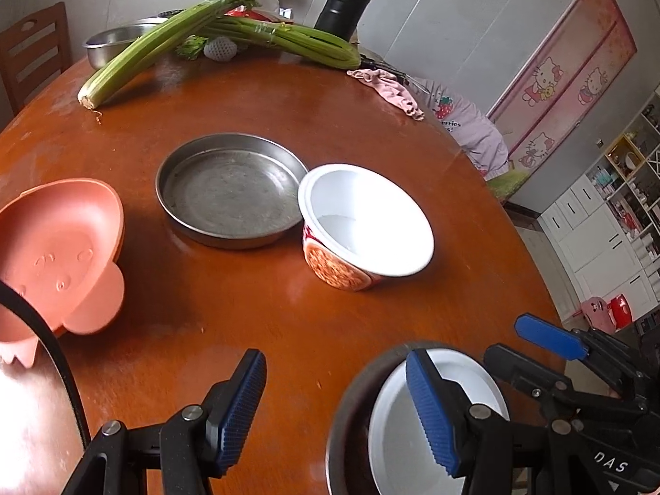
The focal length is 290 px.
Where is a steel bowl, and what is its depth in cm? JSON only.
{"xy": [226, 189], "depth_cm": 23.5}
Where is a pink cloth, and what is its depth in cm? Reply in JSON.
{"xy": [382, 81], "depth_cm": 51.4}
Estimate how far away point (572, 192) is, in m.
2.138
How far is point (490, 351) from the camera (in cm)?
13.9
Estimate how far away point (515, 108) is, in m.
1.306
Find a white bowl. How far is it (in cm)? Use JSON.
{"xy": [356, 212], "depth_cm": 25.7}
